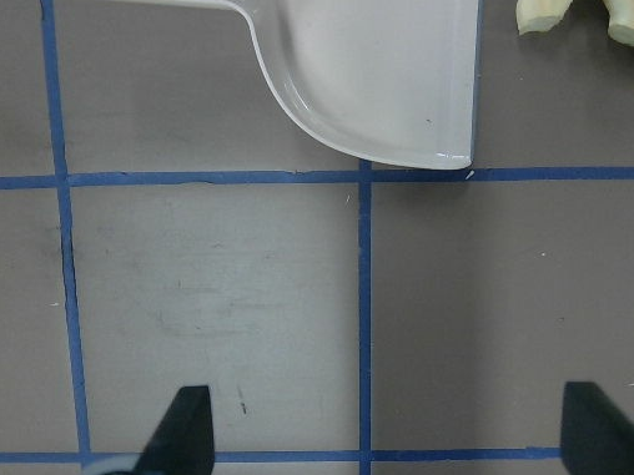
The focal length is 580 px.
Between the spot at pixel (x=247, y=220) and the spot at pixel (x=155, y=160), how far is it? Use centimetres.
8.5 centimeters.
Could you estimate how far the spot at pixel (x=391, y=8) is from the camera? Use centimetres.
43.4 centimeters.
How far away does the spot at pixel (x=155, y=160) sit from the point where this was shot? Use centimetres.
46.4 centimeters.
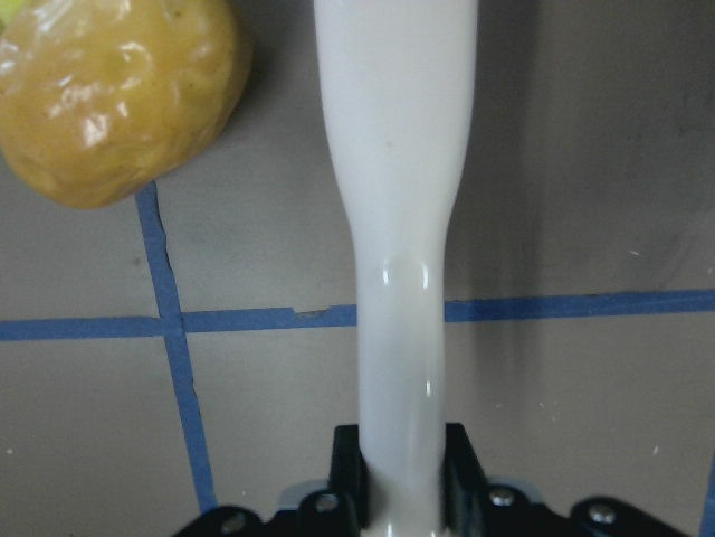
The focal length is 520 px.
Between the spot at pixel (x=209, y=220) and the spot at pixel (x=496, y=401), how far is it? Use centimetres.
14.6 centimeters.
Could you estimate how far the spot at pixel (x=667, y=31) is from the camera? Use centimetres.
17.9 centimeters.
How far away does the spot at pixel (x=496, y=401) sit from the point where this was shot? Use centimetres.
23.1 centimeters.
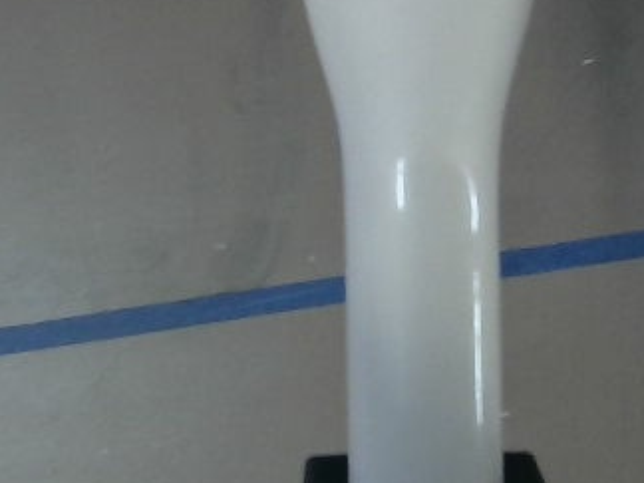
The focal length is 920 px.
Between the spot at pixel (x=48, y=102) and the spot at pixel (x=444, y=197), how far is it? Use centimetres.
20.5 centimeters.
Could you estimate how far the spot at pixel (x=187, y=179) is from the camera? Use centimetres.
31.0 centimeters.
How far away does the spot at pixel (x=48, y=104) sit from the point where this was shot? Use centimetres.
30.0 centimeters.
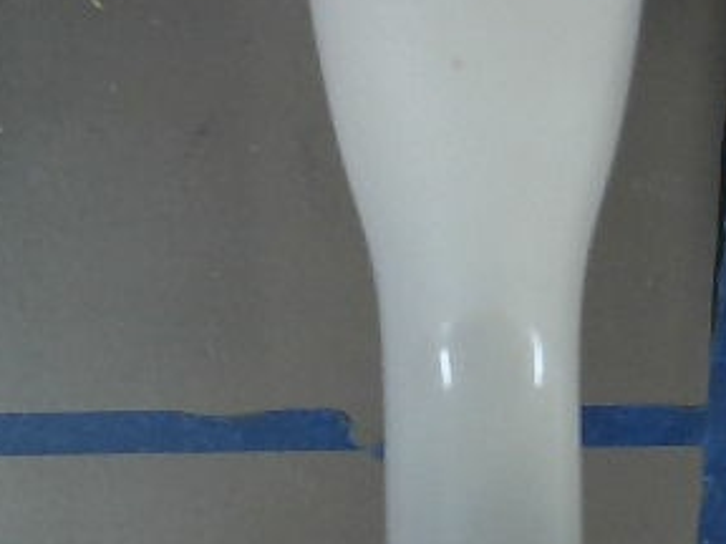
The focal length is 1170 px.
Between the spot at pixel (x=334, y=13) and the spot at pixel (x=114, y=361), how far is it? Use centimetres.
14.1 centimeters.
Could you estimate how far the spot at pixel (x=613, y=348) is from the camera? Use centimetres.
25.2 centimeters.
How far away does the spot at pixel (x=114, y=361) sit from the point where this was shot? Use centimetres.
25.4 centimeters.
